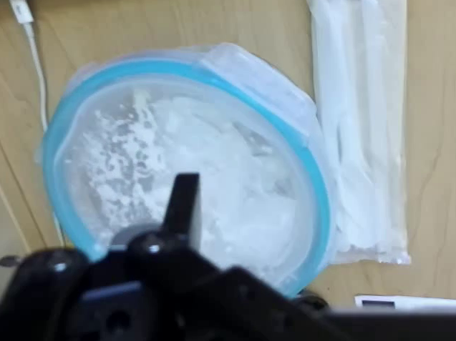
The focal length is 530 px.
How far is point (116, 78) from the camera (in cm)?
25.2
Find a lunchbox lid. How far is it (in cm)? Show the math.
Pixel: (202, 124)
Opposite edges: (50, 129), (334, 184)
Apparent size = √((334 − 50)² + (184 − 129)²) = 289 px
Physical size ≈ 15.0 cm
Depth = focal length × physical size ÷ apparent size = 530 × 15.0 ÷ 289 = 27.5 cm
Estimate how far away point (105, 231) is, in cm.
30.9
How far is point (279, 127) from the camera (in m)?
0.240
